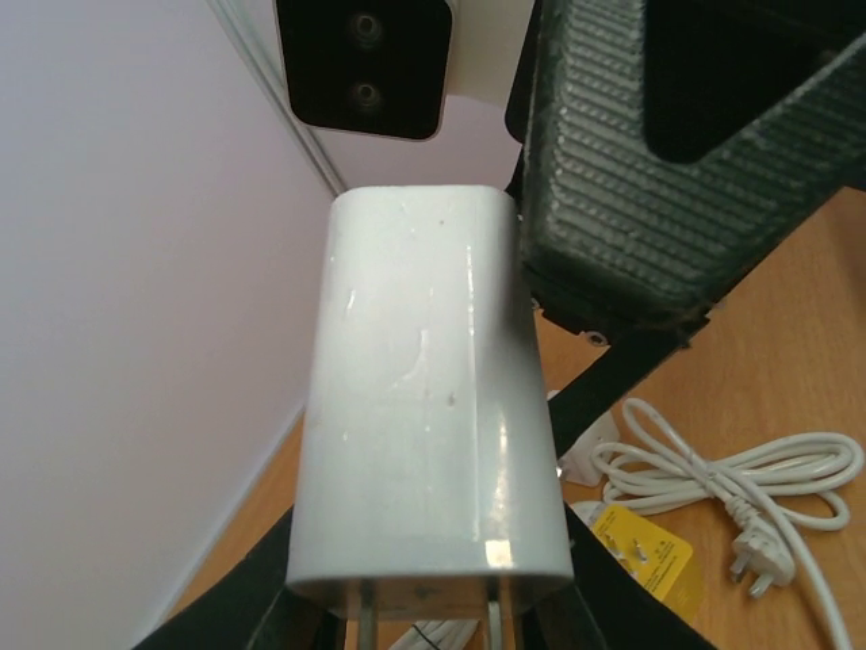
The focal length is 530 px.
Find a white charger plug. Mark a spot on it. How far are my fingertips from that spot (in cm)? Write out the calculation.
Where the fingertips would meet: at (432, 508), depth ≈ 9.5 cm
White charger plug: at (425, 406), depth ≈ 6.1 cm
Forward = object depth − fingertip depth = 6.1 − 9.5 = -3.4 cm
Right of the fingertips ≈ -0.1 cm
Down from the fingertips ≈ -2.4 cm
Distance = √(forward² + right² + down²) = √((-3.4)² + (-0.1)² + (-2.4)²) = 4.2 cm
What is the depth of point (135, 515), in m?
0.586
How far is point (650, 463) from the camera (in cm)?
42.7
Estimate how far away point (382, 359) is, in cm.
6.4
